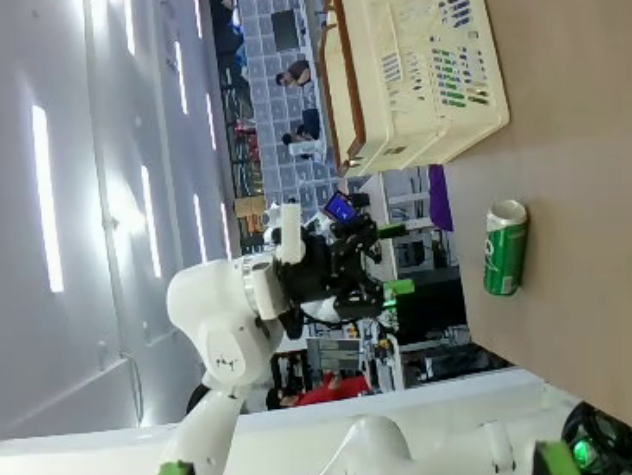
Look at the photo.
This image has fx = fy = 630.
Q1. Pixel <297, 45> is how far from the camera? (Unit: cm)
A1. 551.1 cm

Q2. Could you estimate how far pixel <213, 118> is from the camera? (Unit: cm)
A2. 573.0 cm

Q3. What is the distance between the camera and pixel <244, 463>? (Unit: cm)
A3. 176.4 cm

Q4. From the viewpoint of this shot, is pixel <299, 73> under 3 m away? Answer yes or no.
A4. No

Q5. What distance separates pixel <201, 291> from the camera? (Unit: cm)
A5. 85.7 cm

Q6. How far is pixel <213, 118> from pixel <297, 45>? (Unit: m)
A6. 1.039 m

